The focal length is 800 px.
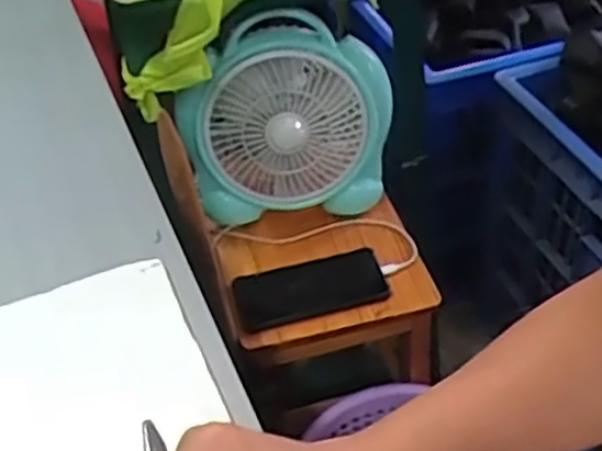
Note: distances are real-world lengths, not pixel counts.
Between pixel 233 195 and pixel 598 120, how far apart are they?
1.505ft

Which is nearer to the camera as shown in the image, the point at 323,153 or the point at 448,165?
the point at 323,153

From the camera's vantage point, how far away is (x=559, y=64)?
108.4cm

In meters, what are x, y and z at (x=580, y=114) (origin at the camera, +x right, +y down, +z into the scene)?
(0.349, -0.138, 0.986)

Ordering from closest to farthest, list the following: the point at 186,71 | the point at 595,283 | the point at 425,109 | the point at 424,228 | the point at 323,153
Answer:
the point at 595,283 < the point at 186,71 < the point at 323,153 < the point at 425,109 < the point at 424,228

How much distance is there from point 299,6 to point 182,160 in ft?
0.86

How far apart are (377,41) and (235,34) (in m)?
0.51

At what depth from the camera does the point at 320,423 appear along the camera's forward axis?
0.93 metres

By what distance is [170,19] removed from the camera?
31.21 inches

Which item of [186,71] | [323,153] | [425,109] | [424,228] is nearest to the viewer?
[186,71]

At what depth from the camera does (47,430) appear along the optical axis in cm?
40.2

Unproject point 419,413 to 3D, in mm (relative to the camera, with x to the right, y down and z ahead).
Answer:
(55, 87, 368)

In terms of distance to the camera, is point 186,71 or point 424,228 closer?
point 186,71

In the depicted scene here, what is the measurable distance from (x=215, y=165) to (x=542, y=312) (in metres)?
0.56

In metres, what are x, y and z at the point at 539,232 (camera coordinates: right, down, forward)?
(0.345, 0.009, 1.142)

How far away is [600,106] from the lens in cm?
98.4

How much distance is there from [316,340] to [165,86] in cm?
31.1

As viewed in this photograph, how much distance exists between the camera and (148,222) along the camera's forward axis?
88.5 cm

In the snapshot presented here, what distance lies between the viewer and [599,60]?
103.2cm

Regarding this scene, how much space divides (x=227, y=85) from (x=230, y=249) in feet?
0.63

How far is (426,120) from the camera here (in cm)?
102.0

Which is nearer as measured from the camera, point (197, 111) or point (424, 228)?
point (197, 111)

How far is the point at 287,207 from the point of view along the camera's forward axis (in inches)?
37.43
